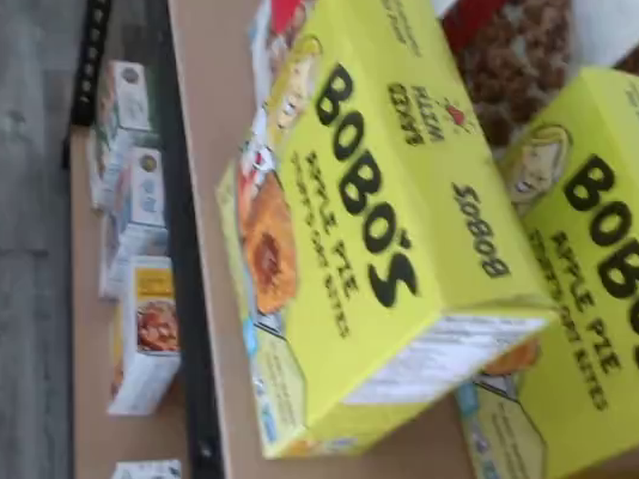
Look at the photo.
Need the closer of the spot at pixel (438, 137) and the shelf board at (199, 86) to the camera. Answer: The spot at pixel (438, 137)
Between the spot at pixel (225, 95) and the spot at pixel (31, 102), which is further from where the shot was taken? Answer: The spot at pixel (31, 102)
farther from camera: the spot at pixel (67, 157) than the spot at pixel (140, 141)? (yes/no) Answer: Yes
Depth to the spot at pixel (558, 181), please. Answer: About 32.3 centimetres
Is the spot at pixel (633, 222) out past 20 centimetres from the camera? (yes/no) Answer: Yes
